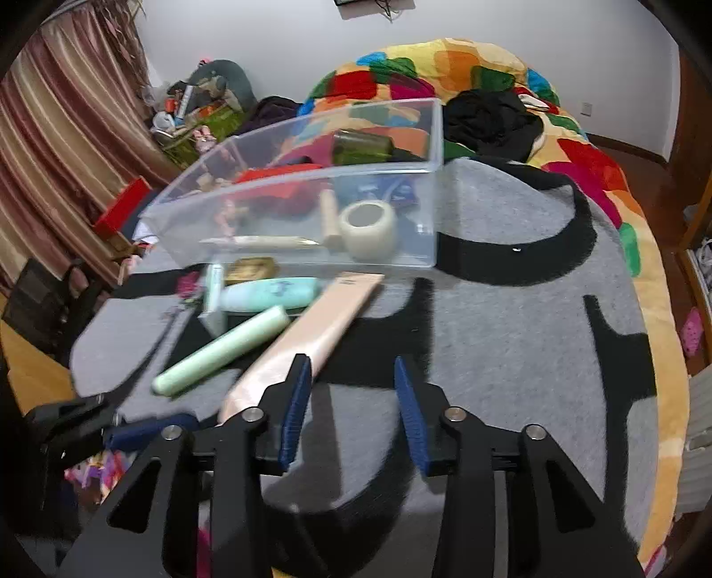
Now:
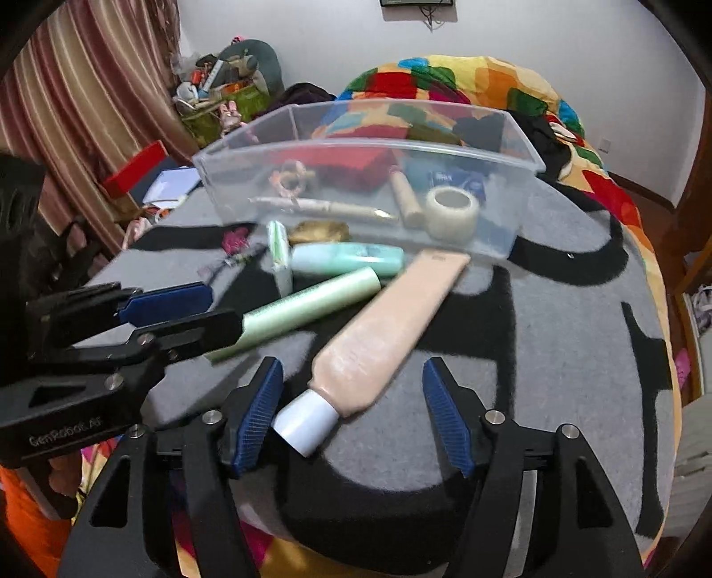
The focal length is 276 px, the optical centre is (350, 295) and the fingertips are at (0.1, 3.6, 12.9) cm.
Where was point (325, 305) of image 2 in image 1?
[241, 346]
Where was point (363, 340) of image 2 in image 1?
[262, 380]
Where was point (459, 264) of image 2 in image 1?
[369, 285]
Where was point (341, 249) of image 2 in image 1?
[259, 287]
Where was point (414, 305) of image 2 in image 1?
[317, 337]
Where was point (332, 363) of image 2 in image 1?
[233, 406]
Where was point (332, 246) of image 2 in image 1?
[252, 285]
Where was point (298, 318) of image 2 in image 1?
[220, 360]
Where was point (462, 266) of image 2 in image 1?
[374, 286]
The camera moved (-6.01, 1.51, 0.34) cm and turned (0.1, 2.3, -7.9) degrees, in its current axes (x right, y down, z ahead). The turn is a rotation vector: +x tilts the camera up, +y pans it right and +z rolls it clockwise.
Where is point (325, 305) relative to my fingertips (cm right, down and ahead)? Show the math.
In image 1: (241, 346)
Lens distortion: too large to triangulate
Estimated depth ≈ 14.2 cm
Right of the camera = (x - centre x) · depth / focal length = (325 - 350) · 14.2 / 276 = -1.3 cm
Down from the camera = (y - centre y) · depth / focal length = (305 - 295) · 14.2 / 276 = 0.5 cm
Offset = (right, down, depth) - fingertips = (-1.3, 0.5, 14.2) - (0.1, 3.6, 12.9) = (-1.4, -3.1, 1.3) cm
Between the fingers? no
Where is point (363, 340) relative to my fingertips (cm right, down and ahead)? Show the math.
In image 1: (262, 380)
Lens distortion: small
With the camera's turn undone = (262, 380) rotated by (-0.1, -2.3, 7.9) degrees = (238, 368)
Shift in x = 238 - 363 = -125 px
Pixels from centre = 238 - 350 = -112 px
Depth = (focal length · move right - pixels from centre · move ahead) / shift = (276 · (-6.01) - (-112) · 0.34) / (-125) = (-1658.76 - (-38.08)) / (-125) = -1620.68 / (-125) = 13.0 cm
Right of the camera = (x - centre x) · depth / focal length = (363 - 350) · 13.0 / 276 = 0.6 cm
Down from the camera = (y - centre y) · depth / focal length = (340 - 295) · 13.0 / 276 = 2.1 cm
Offset = (right, down, depth) - fingertips = (0.6, 2.1, 13.0) - (0.1, 3.6, 12.9) = (0.5, -1.5, 0.1) cm
Between the fingers? maybe
